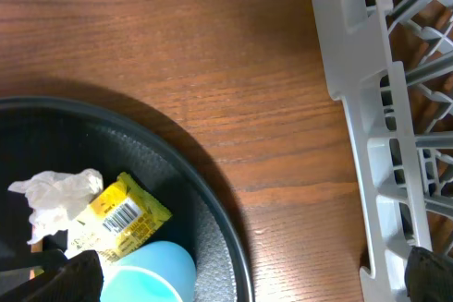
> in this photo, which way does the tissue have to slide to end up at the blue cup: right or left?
right
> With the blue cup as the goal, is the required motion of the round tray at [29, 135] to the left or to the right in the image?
right
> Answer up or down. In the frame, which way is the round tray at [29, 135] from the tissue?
up
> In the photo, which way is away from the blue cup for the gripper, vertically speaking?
up
